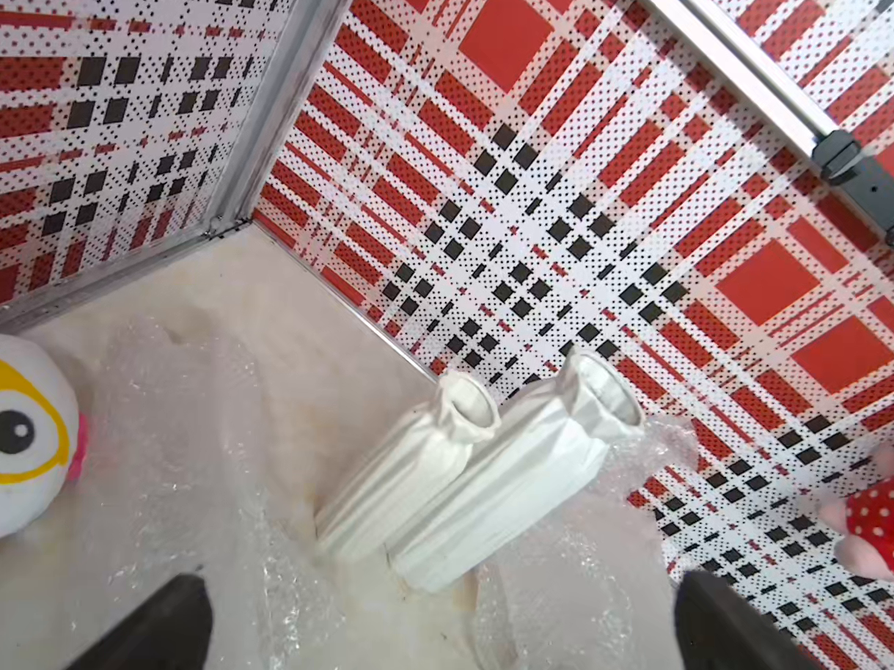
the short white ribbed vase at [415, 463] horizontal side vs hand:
left
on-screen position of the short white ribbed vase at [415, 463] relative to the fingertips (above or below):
above
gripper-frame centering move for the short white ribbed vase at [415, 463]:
left 0.016 m and down 0.144 m
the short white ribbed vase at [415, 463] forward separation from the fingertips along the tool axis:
0.195 m
